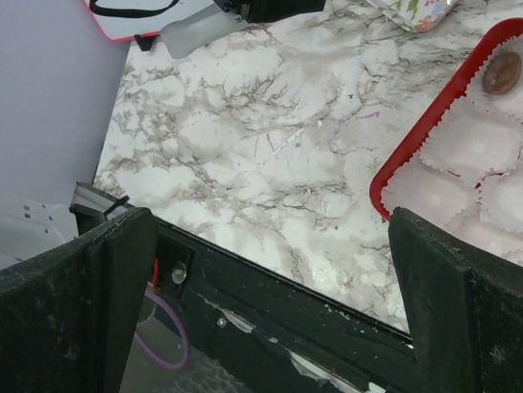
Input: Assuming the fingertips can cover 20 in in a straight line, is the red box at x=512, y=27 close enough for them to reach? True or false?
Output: true
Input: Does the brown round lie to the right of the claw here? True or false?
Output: true
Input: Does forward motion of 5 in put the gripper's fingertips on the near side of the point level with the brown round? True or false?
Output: true
